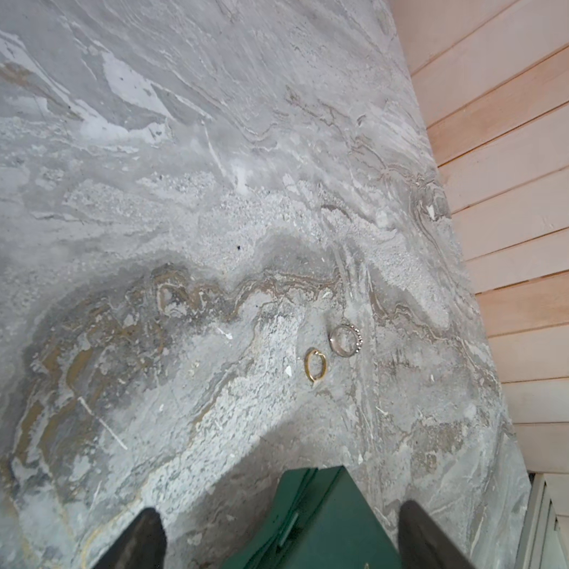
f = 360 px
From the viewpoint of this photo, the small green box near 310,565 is 15.3 centimetres away.
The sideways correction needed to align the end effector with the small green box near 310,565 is 1.3 centimetres right.
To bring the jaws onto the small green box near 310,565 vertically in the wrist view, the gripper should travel 6.9 centimetres down.
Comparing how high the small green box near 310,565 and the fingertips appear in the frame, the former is lower.
